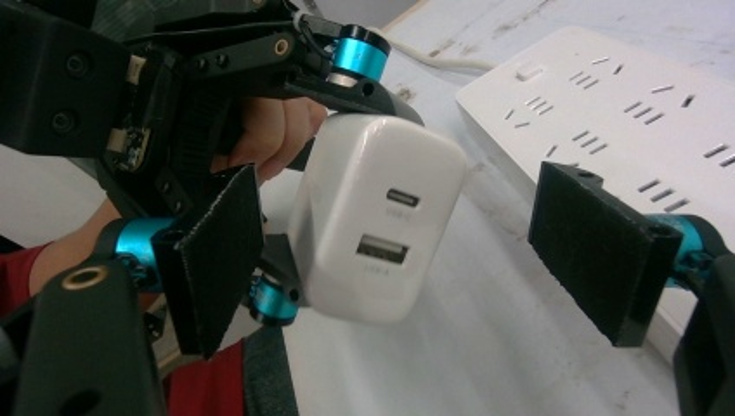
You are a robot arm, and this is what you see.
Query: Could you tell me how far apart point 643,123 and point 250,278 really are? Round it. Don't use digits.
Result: Seventeen centimetres
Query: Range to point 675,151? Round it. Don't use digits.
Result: Fifteen centimetres
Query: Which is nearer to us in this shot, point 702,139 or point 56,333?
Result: Point 56,333
